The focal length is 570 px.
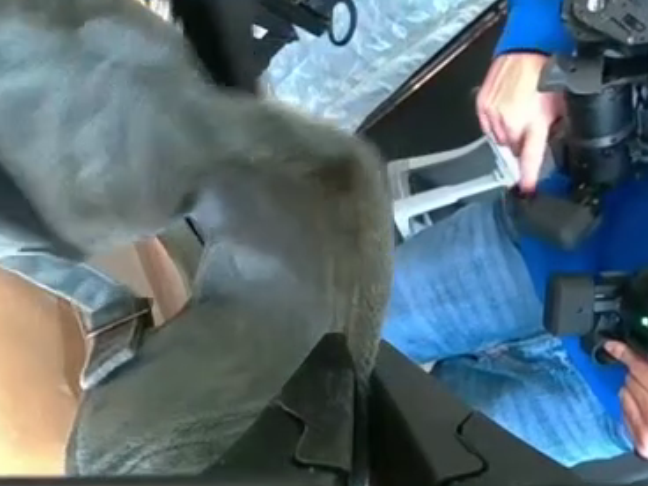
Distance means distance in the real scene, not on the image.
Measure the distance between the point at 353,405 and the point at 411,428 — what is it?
1.0cm

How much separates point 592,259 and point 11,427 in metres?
0.633

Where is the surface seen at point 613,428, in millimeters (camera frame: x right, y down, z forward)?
(357, 230, 696)

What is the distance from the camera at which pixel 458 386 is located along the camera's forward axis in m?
0.804

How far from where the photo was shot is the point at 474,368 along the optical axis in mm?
805

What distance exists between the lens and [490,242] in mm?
753

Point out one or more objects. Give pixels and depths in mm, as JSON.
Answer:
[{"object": "control handles", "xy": [627, 88], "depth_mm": 506}]

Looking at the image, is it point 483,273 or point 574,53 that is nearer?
point 574,53

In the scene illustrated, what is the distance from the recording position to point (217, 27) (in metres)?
0.118

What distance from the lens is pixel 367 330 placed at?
0.101 metres

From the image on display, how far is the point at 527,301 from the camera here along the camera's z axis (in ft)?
2.405

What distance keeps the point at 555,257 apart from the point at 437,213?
3.106ft

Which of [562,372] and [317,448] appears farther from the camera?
[562,372]

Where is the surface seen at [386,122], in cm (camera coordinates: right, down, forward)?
(26.4, -51.1, 245.1)

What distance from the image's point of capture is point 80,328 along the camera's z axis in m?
0.234

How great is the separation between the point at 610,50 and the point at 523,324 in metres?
0.370

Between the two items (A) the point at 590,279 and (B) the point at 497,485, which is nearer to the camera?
(B) the point at 497,485

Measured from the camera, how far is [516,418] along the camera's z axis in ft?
2.441
